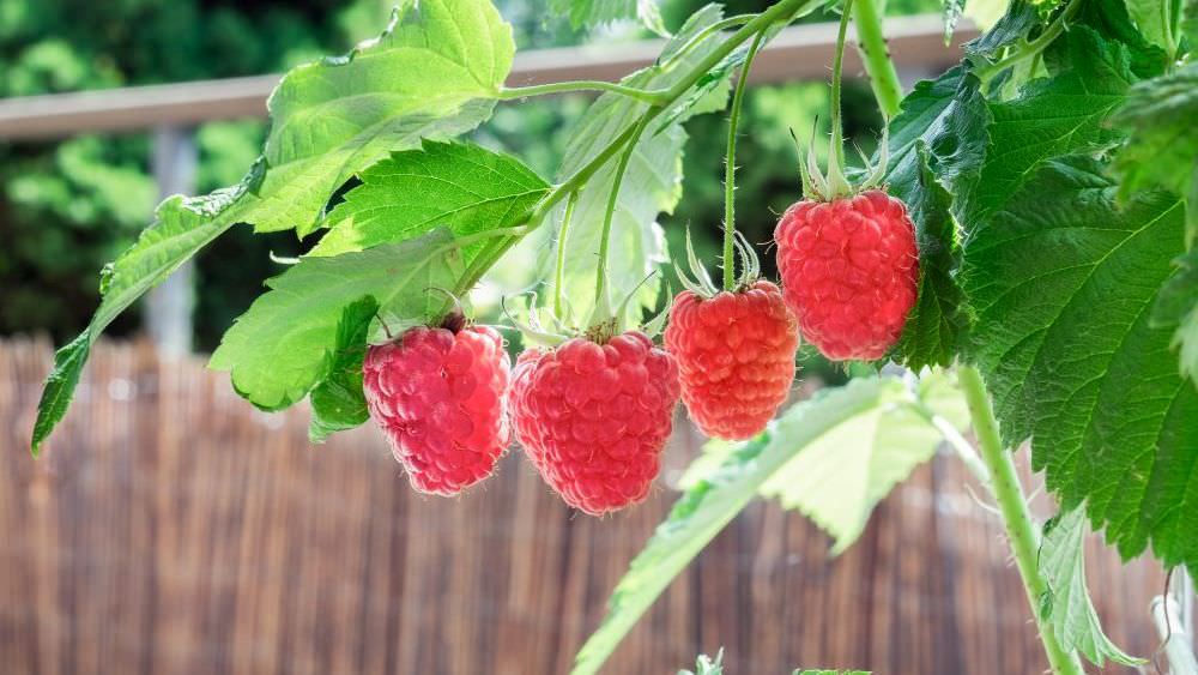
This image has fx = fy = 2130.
The camera is separated from the spot at pixel (1190, 138) by 21.9 centimetres.
The estimated distance from the green stem at (733, 169) to the raspberry at (597, 417) is 4.0 centimetres.
The camera is separated from the green leaf at (925, 191) by 27.3 centimetres.
Measured in 3D, the distance from the spot at pixel (359, 330) to the green leaf at (925, 191) is 8.0 centimetres.
The vector from the spot at pixel (1082, 92) to the spot at pixel (1190, 138) has a length of 7.0 centimetres.
In this image, the depth of the raspberry at (597, 417) is roughly 30.2 centimetres.
